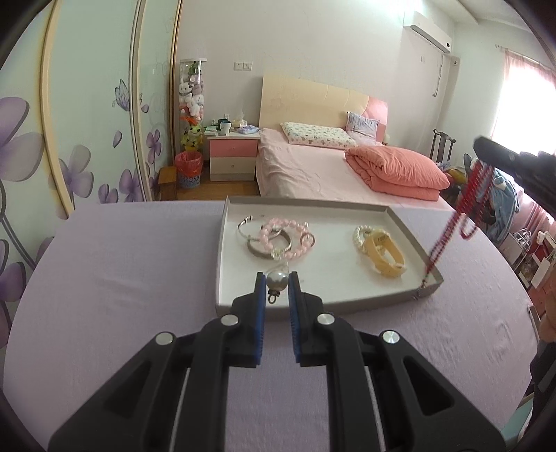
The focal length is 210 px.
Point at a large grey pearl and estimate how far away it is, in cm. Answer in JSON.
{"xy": [277, 280], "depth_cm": 12.0}
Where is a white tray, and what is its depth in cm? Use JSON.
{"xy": [333, 272], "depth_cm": 29.2}
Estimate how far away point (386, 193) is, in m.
1.259
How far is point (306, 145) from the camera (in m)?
1.731
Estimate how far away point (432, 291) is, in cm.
25.8
